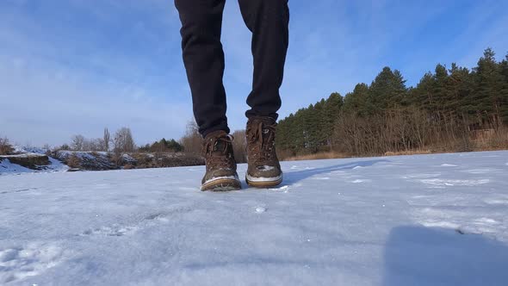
the boot sole @ column 222, row 185 distance from lens: 91.3 centimetres
